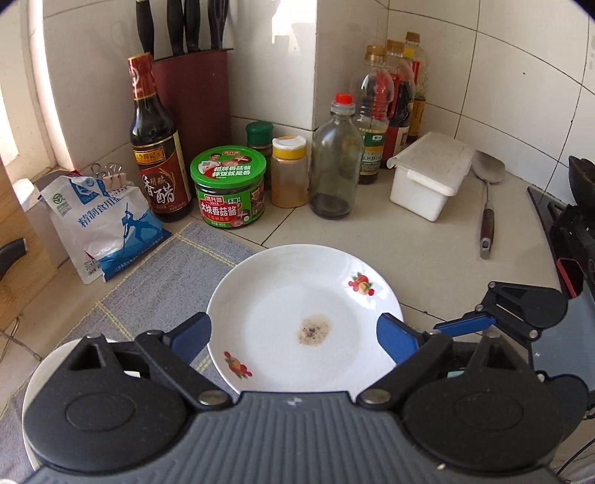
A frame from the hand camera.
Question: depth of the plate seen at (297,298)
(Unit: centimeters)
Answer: Looks like 29 centimeters.

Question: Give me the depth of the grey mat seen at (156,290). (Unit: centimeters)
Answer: About 29 centimeters from the camera.

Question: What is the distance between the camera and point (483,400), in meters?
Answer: It's about 0.05 meters away.

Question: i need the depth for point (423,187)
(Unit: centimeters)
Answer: 37 centimeters.

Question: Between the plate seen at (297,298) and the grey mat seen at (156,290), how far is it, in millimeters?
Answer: They're about 164 millimeters apart.

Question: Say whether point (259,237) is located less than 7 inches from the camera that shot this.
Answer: No

